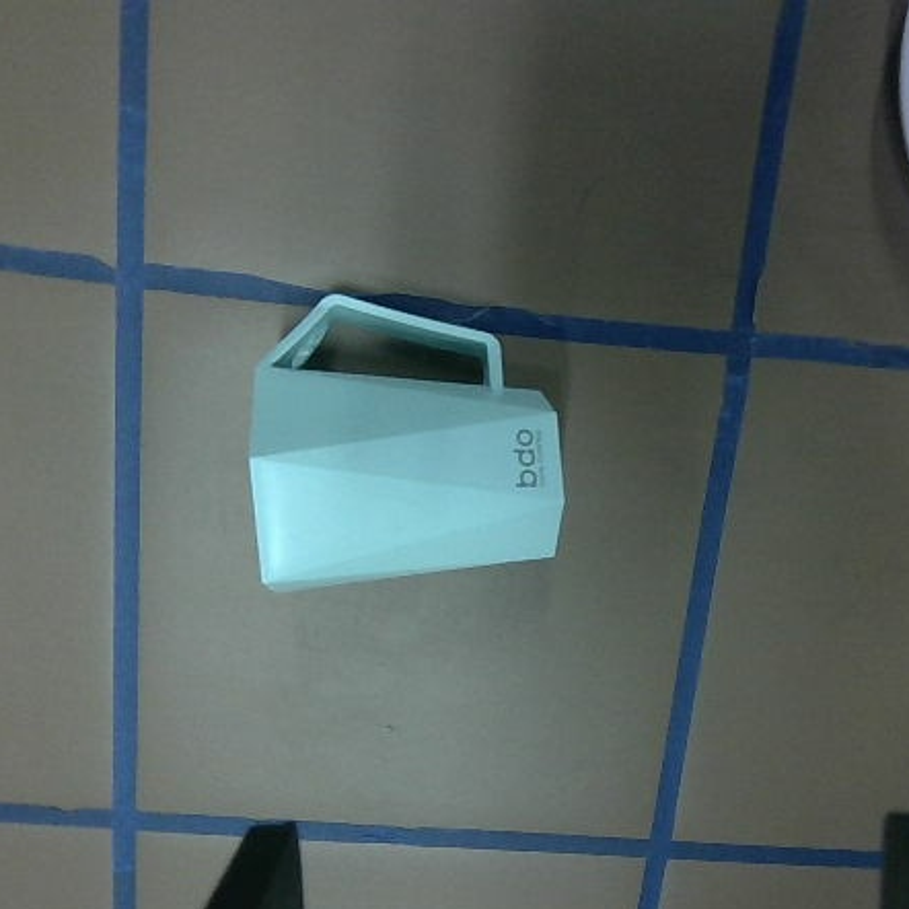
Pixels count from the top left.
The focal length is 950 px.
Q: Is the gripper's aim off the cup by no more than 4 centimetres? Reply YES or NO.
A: NO.
